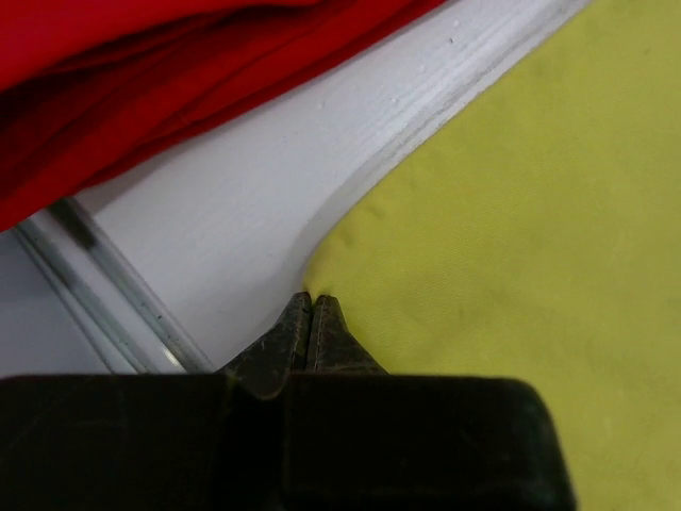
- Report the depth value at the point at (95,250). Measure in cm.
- approximately 16.8 cm
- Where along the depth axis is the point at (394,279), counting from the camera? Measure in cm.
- approximately 15.3 cm
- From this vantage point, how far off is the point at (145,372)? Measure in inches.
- approximately 6.8 in
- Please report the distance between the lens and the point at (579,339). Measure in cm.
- approximately 15.8 cm
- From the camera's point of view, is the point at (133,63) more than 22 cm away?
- no
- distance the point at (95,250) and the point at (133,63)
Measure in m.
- approximately 0.080 m
